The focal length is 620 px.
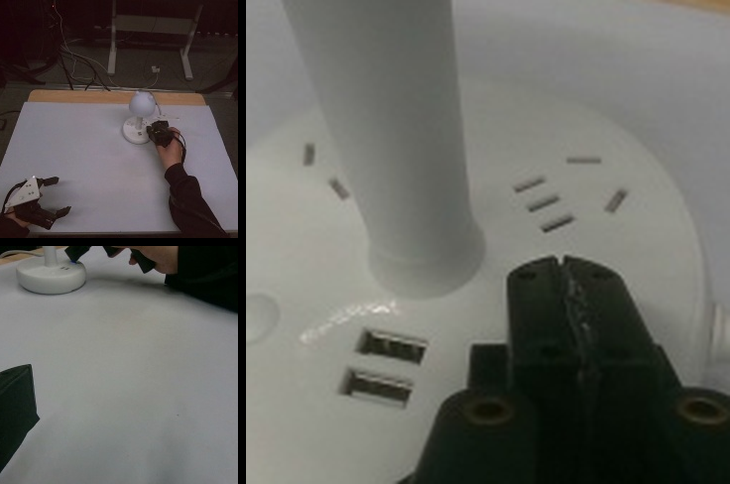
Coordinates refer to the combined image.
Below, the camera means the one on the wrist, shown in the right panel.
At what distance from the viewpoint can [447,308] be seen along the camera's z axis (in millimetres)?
122

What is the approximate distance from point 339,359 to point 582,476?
5.7 cm

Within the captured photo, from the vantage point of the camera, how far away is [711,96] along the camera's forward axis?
20.1cm

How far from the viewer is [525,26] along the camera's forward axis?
22.8 cm

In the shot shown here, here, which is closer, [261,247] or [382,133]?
[382,133]

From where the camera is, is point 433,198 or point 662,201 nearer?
point 433,198

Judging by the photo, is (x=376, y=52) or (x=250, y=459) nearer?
(x=376, y=52)

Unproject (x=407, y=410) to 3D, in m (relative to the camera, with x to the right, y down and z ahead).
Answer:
(-0.014, 0.030, 0.110)

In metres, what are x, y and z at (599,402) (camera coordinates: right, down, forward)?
(0.014, 0.020, 0.076)

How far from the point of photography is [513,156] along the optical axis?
14.7 cm

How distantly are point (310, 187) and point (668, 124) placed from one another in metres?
0.111

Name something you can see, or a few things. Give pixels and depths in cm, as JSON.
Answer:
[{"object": "round button", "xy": [247, 319], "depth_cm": 12.4}, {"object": "lamp stem", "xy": [379, 110], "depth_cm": 9.2}]

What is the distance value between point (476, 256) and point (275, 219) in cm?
4.7

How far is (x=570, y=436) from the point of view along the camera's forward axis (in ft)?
0.253

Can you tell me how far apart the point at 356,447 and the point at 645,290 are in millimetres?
63

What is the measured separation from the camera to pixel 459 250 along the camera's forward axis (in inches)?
4.75

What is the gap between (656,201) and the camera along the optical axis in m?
0.137

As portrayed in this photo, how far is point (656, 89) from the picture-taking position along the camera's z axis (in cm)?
20.4
